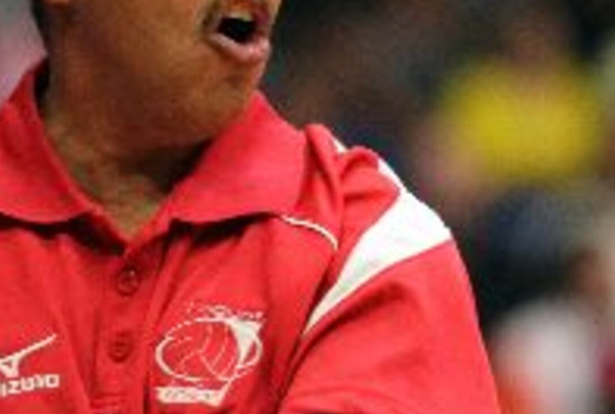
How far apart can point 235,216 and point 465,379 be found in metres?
0.33

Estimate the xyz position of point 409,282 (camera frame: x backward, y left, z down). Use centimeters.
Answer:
(-699, -12, 9)

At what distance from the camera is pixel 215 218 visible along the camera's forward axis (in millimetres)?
7046

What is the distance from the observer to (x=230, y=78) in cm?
711

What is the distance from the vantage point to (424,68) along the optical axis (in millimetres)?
20123

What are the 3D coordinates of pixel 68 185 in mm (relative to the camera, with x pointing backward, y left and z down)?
(-7148, 278, -25)

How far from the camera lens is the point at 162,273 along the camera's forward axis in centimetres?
703

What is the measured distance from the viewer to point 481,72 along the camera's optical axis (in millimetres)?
20315

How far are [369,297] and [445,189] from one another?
482 inches

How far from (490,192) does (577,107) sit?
3.11ft

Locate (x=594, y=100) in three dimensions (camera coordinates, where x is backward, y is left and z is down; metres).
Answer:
(-20.42, -0.95, -0.35)

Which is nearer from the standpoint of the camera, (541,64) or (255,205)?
(255,205)

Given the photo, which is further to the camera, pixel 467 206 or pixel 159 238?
pixel 467 206

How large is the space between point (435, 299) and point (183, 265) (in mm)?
290

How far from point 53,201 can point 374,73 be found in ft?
40.9

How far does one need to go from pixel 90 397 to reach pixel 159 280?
191 mm

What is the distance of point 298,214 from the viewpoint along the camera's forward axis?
7115 millimetres

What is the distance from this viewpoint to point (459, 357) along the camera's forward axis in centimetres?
699

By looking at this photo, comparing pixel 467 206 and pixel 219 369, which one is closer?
pixel 219 369

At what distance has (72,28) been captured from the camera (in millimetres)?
7289

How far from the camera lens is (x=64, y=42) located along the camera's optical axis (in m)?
7.34
